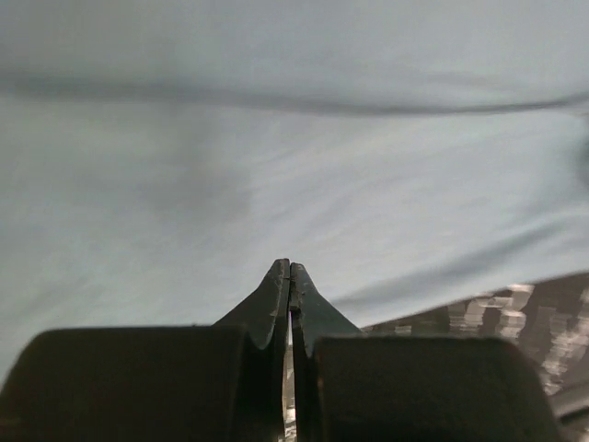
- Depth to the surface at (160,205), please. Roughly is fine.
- 18 cm
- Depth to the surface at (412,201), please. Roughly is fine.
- 24 cm
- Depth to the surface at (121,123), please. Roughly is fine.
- 16 cm
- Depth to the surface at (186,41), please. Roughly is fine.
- 16 cm
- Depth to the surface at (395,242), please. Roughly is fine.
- 25 cm
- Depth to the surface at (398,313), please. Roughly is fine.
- 28 cm
